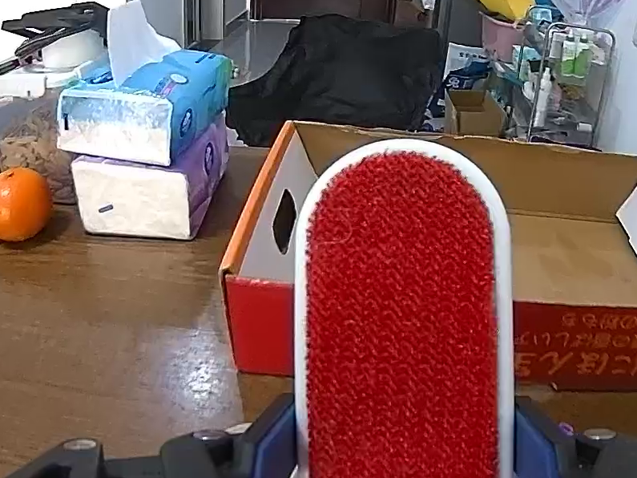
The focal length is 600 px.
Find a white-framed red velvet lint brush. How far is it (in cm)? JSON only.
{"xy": [403, 367], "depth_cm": 13.4}
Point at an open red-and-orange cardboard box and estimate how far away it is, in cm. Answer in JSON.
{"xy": [571, 343], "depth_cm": 32.4}
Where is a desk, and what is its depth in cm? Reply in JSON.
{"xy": [10, 351], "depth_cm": 32.3}
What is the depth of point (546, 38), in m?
1.857
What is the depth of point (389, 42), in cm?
162.7
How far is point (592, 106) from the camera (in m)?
1.978
